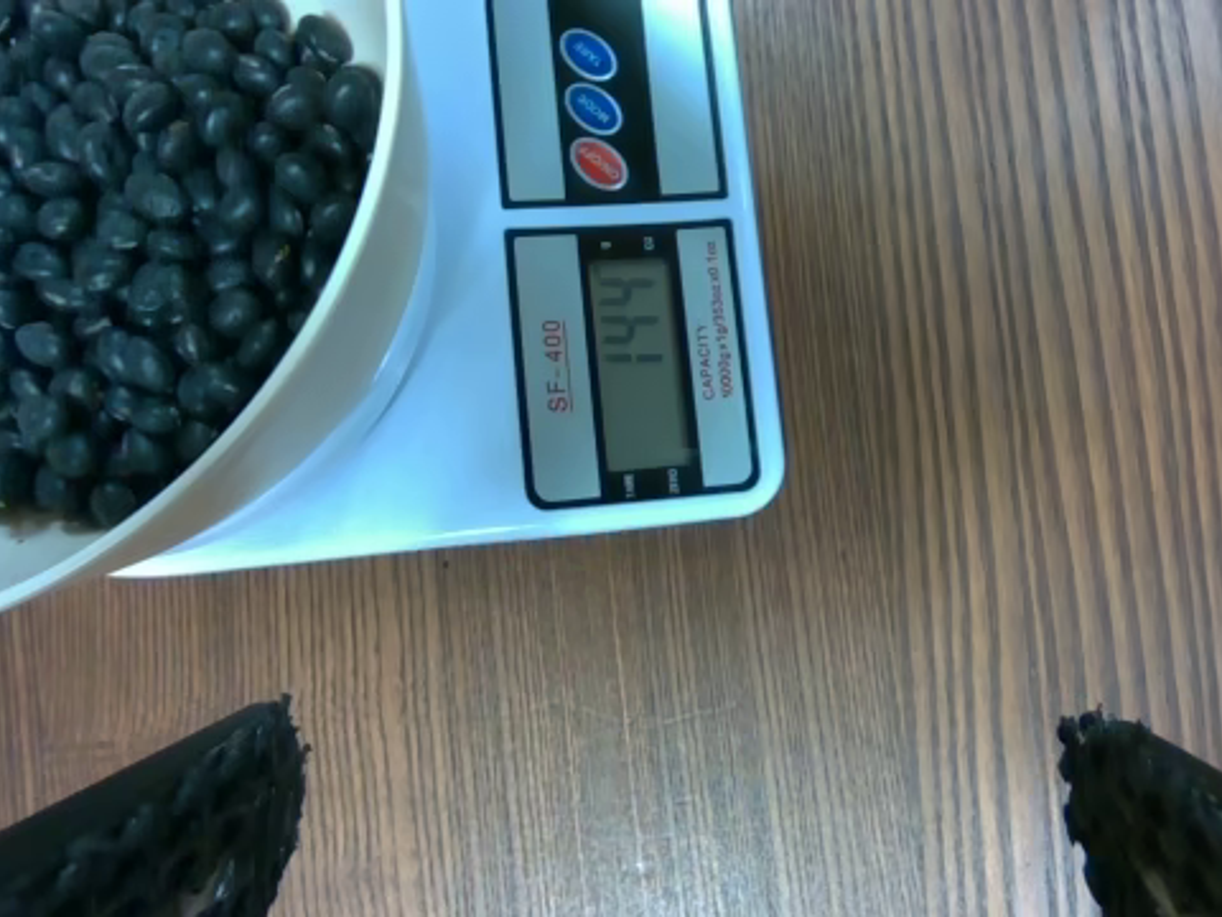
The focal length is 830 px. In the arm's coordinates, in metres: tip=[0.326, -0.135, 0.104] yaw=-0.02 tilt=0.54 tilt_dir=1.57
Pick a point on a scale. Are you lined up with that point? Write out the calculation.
Scale: pixel (568, 416)
Spot straight below the gripper: (709, 628)
Gap right in the picture ≈ -0.034 m
Gap up in the picture ≈ 0.052 m
Picture right, in the arm's axes = (cos(yaw), sin(yaw)) = (cos(-0.02), sin(-0.02)) = (1.000, -0.020)
Picture up, in the arm's axes = (-sin(yaw), cos(yaw)) = (0.020, 1.000)
Move = gap right * picture right + gap up * picture up = -0.034 * (1.000, -0.020) + 0.052 * (0.020, 1.000) = (-0.033, 0.053) m
New position = tip + move = (0.326, -0.135) + (-0.033, 0.053) = (0.293, -0.082) m
Distance to move = sqrt((-0.033)^2 + 0.053^2) = 0.062 m
Lined up (within 0.02 m)? 0.062 >= 0.02, so no
